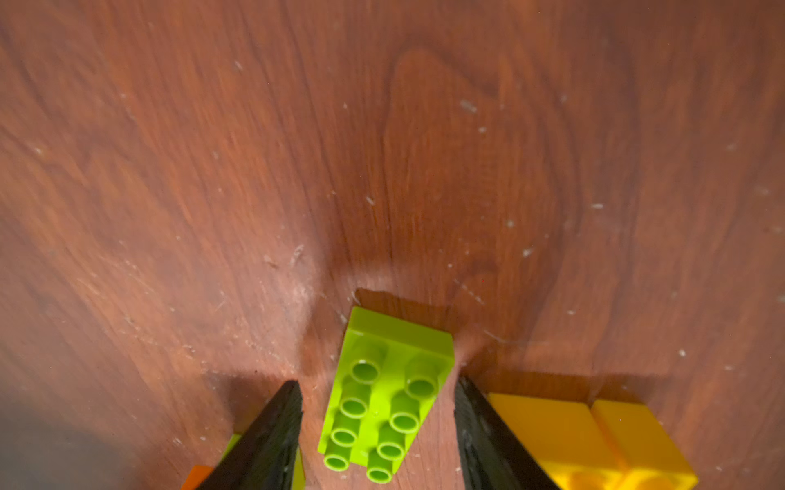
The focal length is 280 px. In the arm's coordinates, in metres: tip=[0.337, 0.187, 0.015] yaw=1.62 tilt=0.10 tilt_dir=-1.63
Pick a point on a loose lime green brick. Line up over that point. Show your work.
Loose lime green brick: at (390, 395)
Going straight down, the gripper lands at: (383, 397)
Offset right in the image ≈ 0.003 m
Offset up in the image ≈ 0.012 m
Image right, in the arm's axes = (cos(yaw), sin(yaw)) = (cos(1.62), sin(1.62)) = (-0.049, 0.999)
Image up, in the arm's axes = (-sin(yaw), cos(yaw)) = (-0.999, -0.049)
Move = offset right * image right + offset up * image up = 0.003 * (-0.049, 0.999) + 0.012 * (-0.999, -0.049) = (-0.012, 0.002) m
New position = tip + move = (0.337, 0.187) + (-0.012, 0.002) = (0.325, 0.189) m
Length of the move = sqrt((-0.012)^2 + 0.002^2) = 0.012 m
Lined up already (within 0.02 m)? 0.012 < 0.02, so yes
